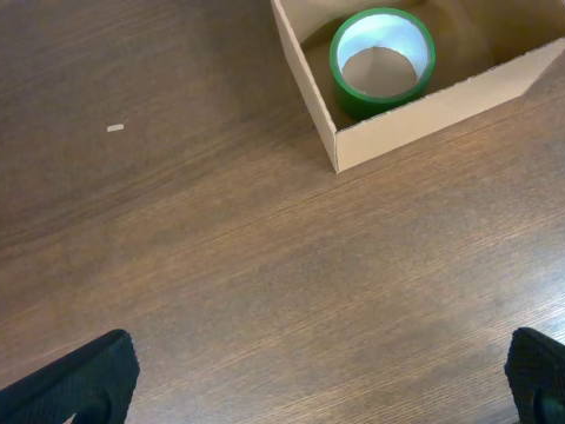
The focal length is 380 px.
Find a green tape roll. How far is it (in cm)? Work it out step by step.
Pixel: (381, 27)
Opposite edges: (334, 76), (431, 40)
Size in the image = √((431 - 334)² + (76 - 40)²) = 103 px
Physical size ≈ 8.8 cm
Distance = focal length · physical size / size in the image = 380 · 8.8 / 103 = 32.5 cm
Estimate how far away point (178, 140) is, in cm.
37.7
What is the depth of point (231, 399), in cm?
33.6
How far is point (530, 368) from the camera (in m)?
0.086
